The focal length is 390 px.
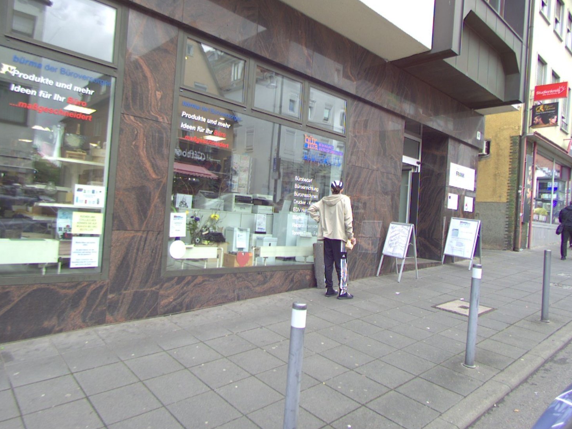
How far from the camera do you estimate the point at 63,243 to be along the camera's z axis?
4038 millimetres

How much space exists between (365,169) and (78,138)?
4.74 meters

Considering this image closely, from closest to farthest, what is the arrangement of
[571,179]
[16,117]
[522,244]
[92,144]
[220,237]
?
[92,144] → [220,237] → [16,117] → [522,244] → [571,179]

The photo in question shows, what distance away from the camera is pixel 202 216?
20.0 ft

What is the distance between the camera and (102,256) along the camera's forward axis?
4.03m

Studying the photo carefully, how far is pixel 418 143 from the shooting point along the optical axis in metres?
9.96

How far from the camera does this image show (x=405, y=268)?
815cm

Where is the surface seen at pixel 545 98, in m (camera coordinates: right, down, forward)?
(9.05, -3.92, 14.31)

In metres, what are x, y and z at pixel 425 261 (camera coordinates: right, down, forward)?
(3.03, 0.99, 8.80)

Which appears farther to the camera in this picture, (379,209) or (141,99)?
(379,209)

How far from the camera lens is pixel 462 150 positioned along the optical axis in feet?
32.2

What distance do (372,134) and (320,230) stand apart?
2.36 meters

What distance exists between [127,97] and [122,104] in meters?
0.09

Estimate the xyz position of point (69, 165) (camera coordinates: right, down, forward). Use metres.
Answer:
(-2.15, -0.47, 3.70)

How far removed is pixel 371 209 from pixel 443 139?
3.53m

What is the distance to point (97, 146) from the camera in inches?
157

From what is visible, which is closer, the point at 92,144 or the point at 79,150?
the point at 79,150

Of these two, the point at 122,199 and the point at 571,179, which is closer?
the point at 122,199

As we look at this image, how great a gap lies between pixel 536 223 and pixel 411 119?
346 inches

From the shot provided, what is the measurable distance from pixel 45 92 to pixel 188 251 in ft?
7.56

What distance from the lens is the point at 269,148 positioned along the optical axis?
1036 cm

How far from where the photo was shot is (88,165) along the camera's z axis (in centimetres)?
448

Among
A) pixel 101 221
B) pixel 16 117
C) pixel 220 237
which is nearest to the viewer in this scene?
pixel 101 221
